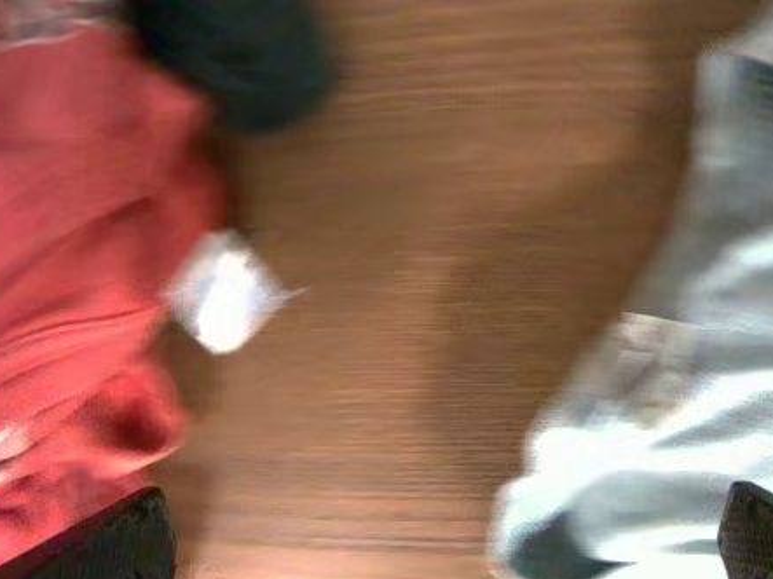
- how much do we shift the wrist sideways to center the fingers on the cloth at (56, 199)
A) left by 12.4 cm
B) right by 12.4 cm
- A) left by 12.4 cm
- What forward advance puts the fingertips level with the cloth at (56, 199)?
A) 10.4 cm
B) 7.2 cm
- A) 10.4 cm
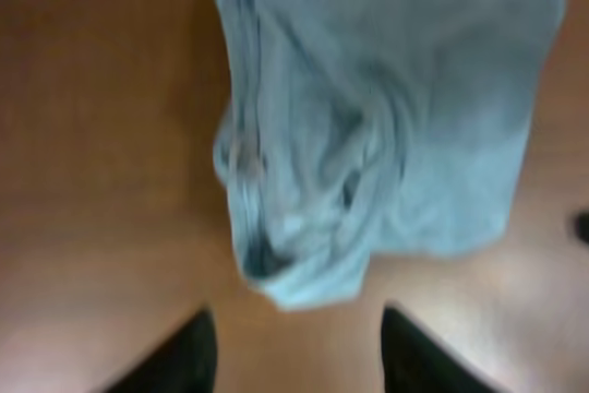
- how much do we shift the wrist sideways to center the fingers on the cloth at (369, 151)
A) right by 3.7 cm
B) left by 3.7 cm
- A) right by 3.7 cm
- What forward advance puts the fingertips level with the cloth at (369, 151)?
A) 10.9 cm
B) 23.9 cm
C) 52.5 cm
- A) 10.9 cm
